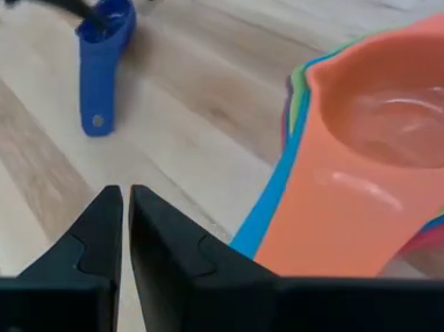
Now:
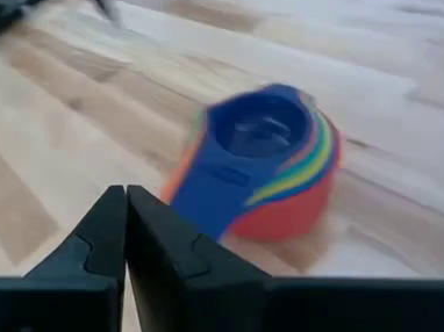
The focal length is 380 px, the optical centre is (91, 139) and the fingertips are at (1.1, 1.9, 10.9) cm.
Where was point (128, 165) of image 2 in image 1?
[187, 128]
